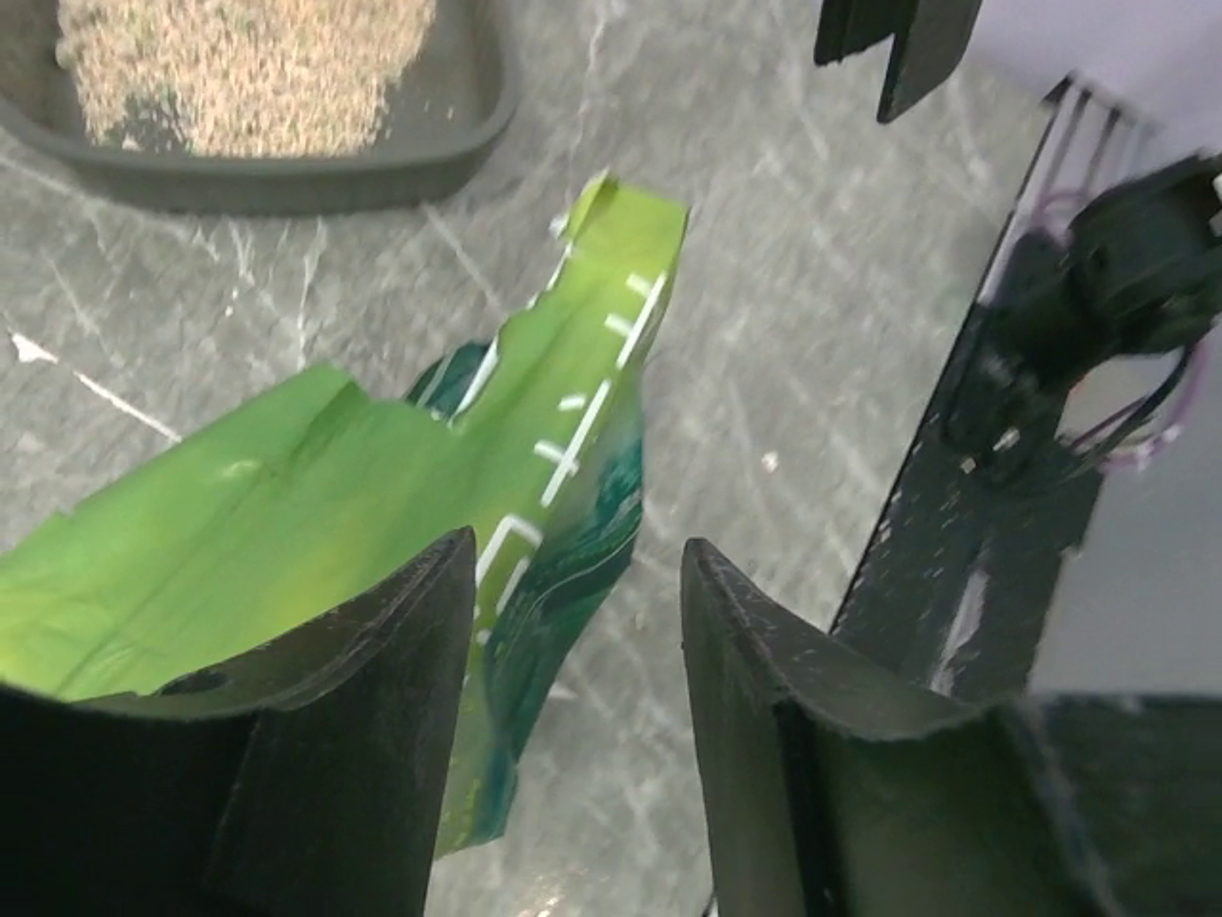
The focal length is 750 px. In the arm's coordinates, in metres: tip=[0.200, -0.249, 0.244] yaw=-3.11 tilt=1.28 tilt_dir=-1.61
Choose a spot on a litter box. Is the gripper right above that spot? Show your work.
Litter box: at (451, 104)
Going straight down, the gripper lands at: (515, 640)
Error right in the image ~ -0.049 m
Error up in the image ~ 0.342 m
Image right, in the arm's axes = (cos(yaw), sin(yaw)) = (cos(-3.11), sin(-3.11)) = (-1.000, -0.032)
Image up, in the arm's axes = (-sin(yaw), cos(yaw)) = (0.032, -1.000)
Move = error right * image right + error up * image up = -0.049 * (-1.000, -0.032) + 0.342 * (0.032, -1.000) = (0.060, -0.340) m
New position = tip + move = (0.200, -0.249) + (0.060, -0.340) = (0.260, -0.589) m
Length of the move = sqrt(0.060**2 + (-0.340)**2) = 0.345 m
Lined up (within 0.02 m)? 0.345 >= 0.02, so no
